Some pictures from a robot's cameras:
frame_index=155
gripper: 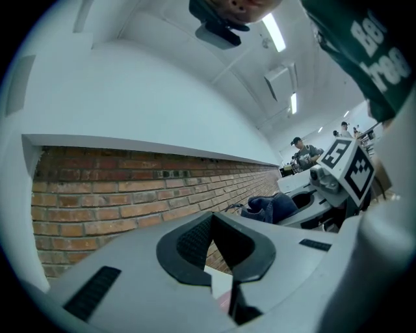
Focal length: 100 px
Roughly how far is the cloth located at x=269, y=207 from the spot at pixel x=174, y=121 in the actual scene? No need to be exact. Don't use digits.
sixty-three centimetres
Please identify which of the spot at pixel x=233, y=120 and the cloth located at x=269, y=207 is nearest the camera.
the cloth located at x=269, y=207
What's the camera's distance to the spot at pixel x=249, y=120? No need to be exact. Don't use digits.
two hundred sixty centimetres
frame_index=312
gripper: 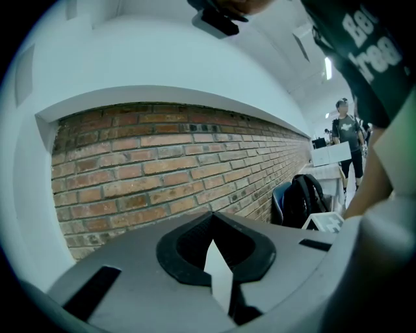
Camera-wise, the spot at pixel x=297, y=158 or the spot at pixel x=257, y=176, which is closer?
the spot at pixel x=257, y=176
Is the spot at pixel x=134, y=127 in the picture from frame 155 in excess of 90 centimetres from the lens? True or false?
false
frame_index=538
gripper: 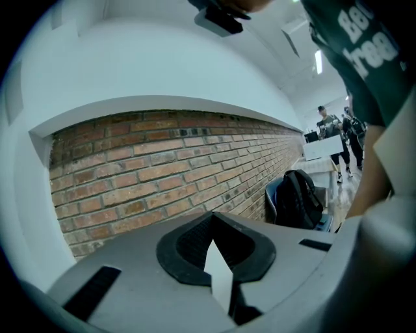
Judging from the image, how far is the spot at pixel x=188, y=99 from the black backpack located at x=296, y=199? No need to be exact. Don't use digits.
eighty-seven centimetres
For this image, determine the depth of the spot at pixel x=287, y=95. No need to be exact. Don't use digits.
two hundred fifty-two centimetres
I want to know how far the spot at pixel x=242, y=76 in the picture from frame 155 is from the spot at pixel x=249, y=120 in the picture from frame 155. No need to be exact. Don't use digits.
one hundred twenty-seven centimetres
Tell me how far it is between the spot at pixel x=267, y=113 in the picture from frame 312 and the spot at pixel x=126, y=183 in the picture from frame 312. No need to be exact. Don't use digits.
one hundred one centimetres
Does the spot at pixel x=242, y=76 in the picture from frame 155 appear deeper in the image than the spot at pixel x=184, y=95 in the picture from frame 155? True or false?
true
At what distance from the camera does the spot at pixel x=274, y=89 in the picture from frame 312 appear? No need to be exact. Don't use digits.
one hundred six centimetres
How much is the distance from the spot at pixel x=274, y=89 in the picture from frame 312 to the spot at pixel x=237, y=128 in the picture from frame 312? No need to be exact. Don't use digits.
one hundred twenty-two centimetres
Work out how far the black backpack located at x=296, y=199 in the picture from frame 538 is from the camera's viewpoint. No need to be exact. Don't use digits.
fifty-one centimetres
